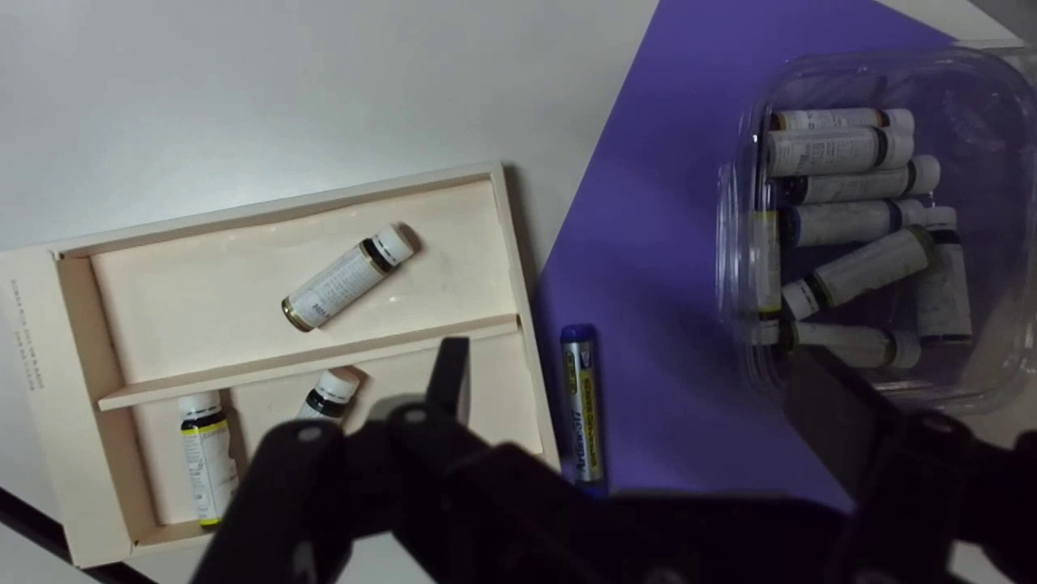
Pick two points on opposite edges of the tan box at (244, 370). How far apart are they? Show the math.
Physical span ~ 28.3 cm
Endpoints: (33, 412), (530, 314)
Span in the image = sqrt((530 - 33)**2 + (412 - 314)**2) = 507 px
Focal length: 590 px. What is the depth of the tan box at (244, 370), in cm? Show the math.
Distance from the camera = focal length * physical span / span in the image = 590 * 28.3 / 507 = 32.9 cm
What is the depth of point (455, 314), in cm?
35.6
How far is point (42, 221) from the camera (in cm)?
35.0
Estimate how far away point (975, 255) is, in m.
0.34
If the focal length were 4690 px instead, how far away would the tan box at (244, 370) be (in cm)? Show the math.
Distance from the camera = focal length * physical span / span in the image = 4690 * 28.3 / 507 = 261.8 cm
